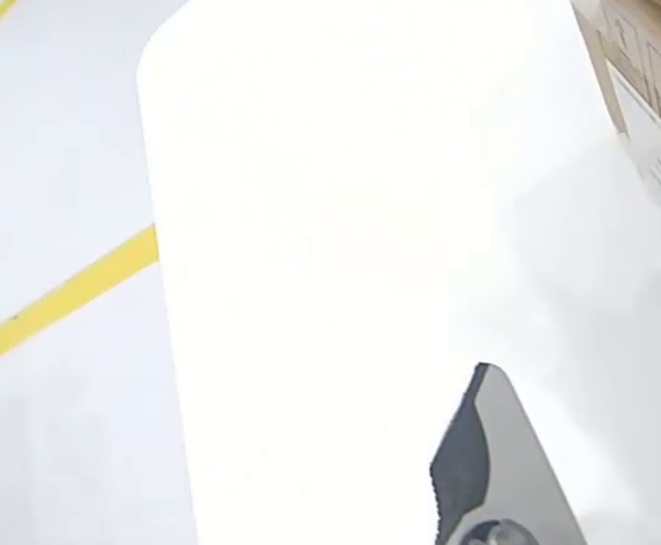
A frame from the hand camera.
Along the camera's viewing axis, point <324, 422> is forty centimetres out.
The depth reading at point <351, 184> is forty-five centimetres.
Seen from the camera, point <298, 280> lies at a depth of forty-five centimetres.
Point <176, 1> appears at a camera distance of one hundred sixty-seven centimetres.
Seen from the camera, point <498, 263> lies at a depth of thirty-nine centimetres.
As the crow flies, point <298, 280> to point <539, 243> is fifteen centimetres.
